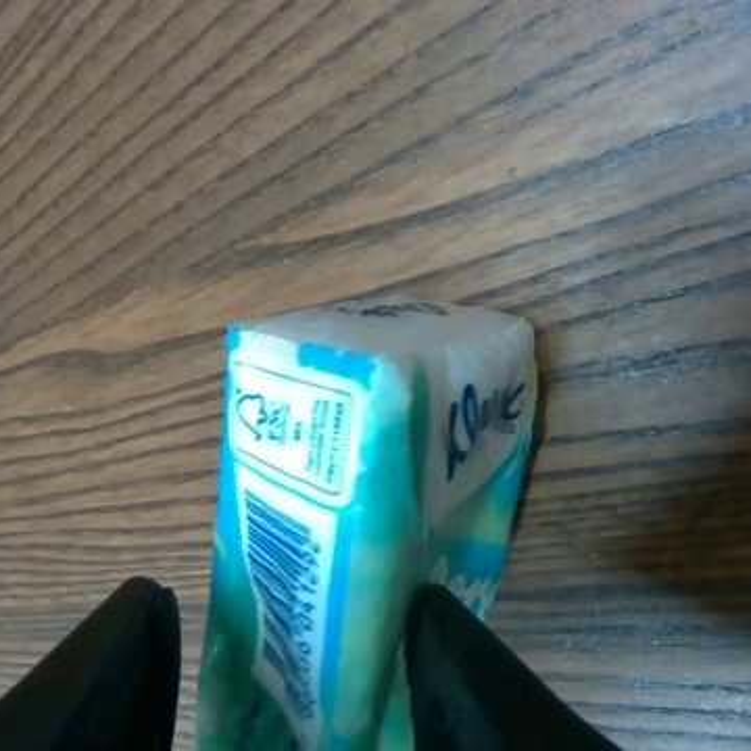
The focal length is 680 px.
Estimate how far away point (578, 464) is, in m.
0.107
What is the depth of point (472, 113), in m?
0.109
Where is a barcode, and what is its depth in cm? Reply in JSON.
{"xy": [280, 541], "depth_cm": 7.6}
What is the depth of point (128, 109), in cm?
15.1
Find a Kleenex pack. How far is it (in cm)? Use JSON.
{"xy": [378, 405], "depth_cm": 6.7}
